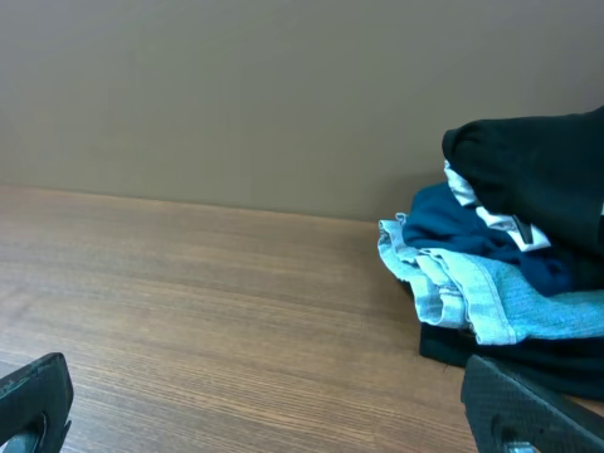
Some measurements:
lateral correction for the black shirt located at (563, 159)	right
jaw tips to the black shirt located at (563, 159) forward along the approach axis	27.7 cm
